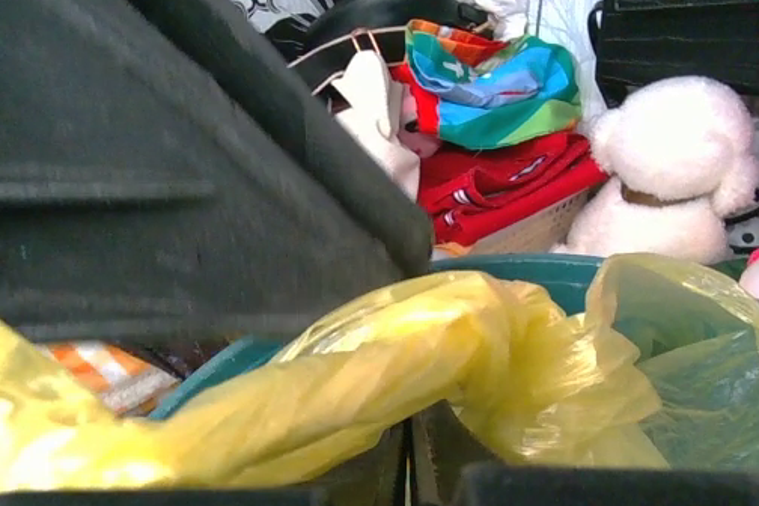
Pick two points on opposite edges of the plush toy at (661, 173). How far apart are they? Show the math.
Physical size ≈ 14.5 cm
Edge pixels: (593, 153), (751, 200)
Size in the image = √((751 - 593)² + (200 - 153)²) = 165 px
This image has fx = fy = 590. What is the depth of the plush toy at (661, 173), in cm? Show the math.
Depth = focal length × physical size / size in the image = 590 × 14.5 / 165 = 51.8 cm
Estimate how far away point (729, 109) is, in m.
0.478
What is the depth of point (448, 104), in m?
0.582
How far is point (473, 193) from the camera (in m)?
0.523
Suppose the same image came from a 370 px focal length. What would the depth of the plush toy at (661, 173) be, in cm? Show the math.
Depth = focal length × physical size / size in the image = 370 × 14.5 / 165 = 32.5 cm
